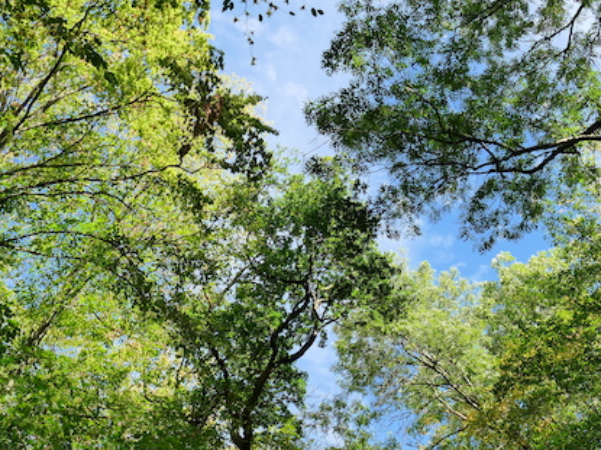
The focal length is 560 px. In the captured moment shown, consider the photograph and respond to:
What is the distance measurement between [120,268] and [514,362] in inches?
289

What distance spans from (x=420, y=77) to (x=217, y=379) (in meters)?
6.77

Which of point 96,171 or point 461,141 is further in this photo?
point 96,171

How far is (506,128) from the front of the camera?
7.34 metres

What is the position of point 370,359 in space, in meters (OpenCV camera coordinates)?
(2.04, 3.93, 16.03)

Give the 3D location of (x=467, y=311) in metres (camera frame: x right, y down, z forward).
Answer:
(5.93, 3.09, 19.37)

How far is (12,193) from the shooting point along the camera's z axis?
9.57 metres

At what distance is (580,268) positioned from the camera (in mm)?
10413

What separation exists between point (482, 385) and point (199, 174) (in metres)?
9.55

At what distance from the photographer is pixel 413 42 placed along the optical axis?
7651mm

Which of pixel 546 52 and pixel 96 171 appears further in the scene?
pixel 96 171

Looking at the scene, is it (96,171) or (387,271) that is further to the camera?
(387,271)

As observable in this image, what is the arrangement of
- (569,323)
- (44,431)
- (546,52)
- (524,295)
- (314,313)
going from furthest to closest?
(524,295) > (314,313) > (569,323) > (546,52) > (44,431)

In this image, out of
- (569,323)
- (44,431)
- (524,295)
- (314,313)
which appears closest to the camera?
(44,431)

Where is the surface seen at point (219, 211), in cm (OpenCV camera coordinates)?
(-174, -28, 1229)

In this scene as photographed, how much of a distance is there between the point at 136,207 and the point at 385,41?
5.60 meters

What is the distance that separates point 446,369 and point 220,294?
727cm

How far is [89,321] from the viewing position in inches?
479

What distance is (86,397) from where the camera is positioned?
843 cm

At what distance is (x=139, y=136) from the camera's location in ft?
35.7

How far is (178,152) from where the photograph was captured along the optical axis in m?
10.4

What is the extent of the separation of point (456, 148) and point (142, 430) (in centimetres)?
583

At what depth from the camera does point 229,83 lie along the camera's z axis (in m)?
14.5
